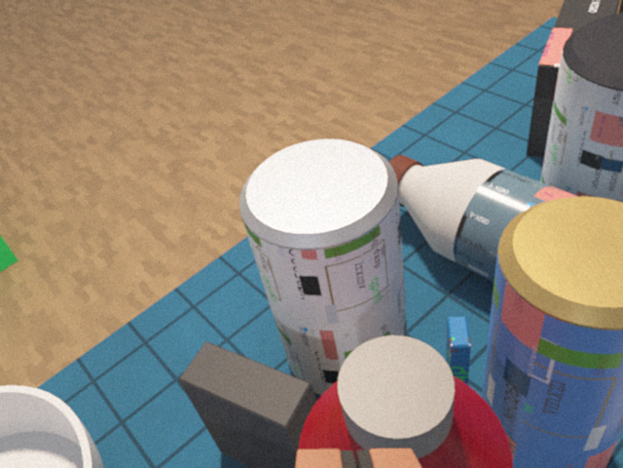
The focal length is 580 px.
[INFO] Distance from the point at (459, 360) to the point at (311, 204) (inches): 4
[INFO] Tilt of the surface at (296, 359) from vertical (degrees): 1
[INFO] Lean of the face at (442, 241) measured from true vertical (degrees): 2
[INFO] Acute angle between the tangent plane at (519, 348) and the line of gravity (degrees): 0
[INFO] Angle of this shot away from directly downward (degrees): 45
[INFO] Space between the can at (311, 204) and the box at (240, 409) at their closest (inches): 1
